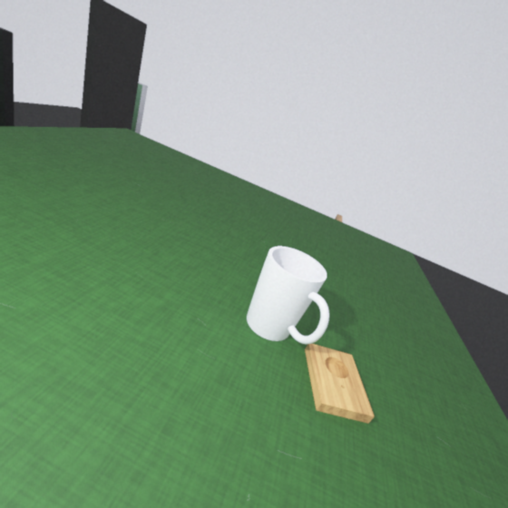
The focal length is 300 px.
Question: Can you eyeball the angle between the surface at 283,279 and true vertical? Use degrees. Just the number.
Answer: 2

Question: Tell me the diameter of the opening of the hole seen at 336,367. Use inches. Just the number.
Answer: 1.3

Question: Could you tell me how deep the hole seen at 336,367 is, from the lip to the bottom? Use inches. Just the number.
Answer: 0.5

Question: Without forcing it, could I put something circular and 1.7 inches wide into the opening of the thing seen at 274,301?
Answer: Yes.

